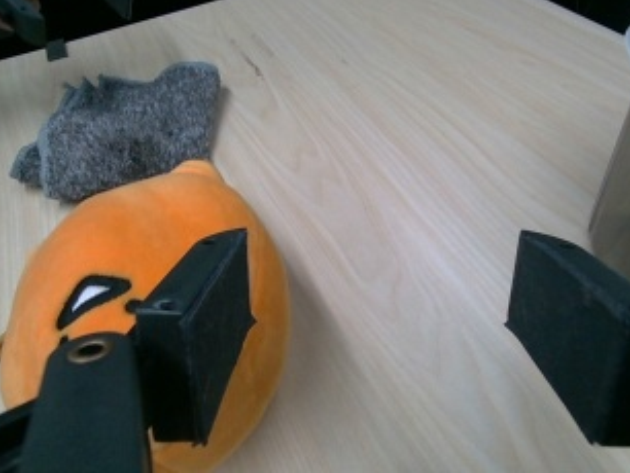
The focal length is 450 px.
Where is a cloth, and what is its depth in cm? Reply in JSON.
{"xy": [130, 128], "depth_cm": 32.2}
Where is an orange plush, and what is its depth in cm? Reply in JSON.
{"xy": [126, 233], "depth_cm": 17.0}
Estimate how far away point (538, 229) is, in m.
0.292
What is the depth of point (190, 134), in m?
0.359
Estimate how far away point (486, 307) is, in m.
0.257
